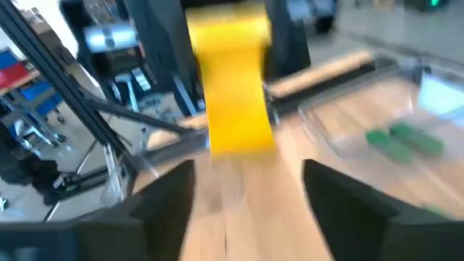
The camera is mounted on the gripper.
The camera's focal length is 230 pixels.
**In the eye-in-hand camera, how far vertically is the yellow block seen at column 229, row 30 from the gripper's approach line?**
up by 6.0 centimeters

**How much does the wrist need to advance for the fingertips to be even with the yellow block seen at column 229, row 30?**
approx. 1.7 centimeters

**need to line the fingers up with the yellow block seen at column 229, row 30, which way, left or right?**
left

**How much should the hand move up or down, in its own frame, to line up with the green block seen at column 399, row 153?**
down by 11.8 centimeters

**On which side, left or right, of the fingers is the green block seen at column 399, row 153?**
right

